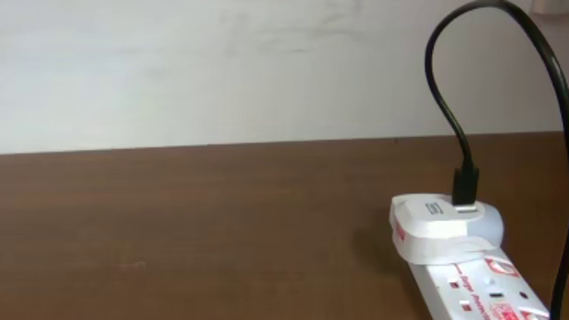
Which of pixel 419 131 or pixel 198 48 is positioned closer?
pixel 198 48

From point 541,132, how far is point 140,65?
50.2cm

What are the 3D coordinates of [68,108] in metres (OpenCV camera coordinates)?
(-0.276, -0.067, 0.594)

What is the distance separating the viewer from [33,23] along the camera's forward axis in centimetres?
54.7

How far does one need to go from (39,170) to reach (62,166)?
28mm

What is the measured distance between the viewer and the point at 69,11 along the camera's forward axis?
1.793 ft

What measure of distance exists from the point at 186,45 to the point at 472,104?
35.3cm

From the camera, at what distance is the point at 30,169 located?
56.6 centimetres

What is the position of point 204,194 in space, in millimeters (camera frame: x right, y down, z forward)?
(-85, 37, 513)

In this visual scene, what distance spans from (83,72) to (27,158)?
0.450 feet

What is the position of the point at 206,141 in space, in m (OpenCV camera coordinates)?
(-0.103, -0.023, 0.630)

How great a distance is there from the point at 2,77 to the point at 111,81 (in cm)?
14.0

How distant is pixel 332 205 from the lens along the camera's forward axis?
0.496 metres

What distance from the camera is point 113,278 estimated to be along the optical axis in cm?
37.8

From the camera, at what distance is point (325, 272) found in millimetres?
397

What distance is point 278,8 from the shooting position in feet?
1.873

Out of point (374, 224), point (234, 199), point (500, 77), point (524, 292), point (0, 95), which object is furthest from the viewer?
point (500, 77)

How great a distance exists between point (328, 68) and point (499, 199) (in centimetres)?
23.5

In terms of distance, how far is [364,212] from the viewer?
1.583 ft

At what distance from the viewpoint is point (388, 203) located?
19.62 inches

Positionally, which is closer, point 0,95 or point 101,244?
point 101,244

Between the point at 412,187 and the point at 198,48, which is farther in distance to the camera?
the point at 198,48

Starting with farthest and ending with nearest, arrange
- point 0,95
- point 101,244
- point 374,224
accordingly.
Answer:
1. point 0,95
2. point 374,224
3. point 101,244
